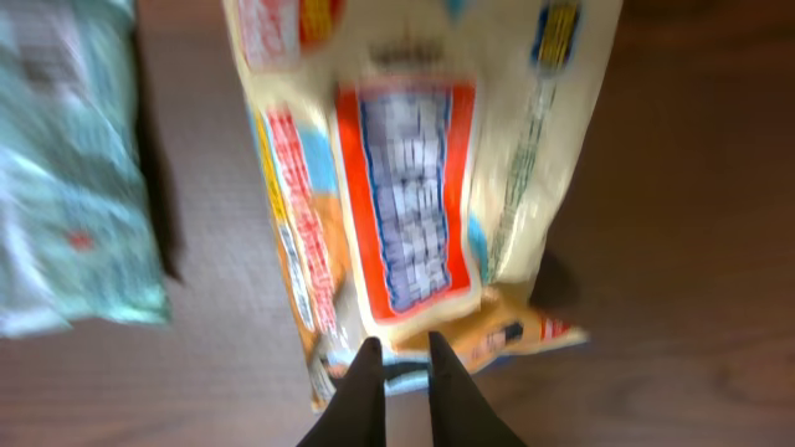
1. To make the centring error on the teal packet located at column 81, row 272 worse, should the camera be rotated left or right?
right
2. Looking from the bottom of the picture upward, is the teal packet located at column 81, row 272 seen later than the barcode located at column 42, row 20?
no
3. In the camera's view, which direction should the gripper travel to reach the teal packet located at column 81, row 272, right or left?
left
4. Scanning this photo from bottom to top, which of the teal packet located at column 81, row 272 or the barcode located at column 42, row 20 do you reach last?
the barcode
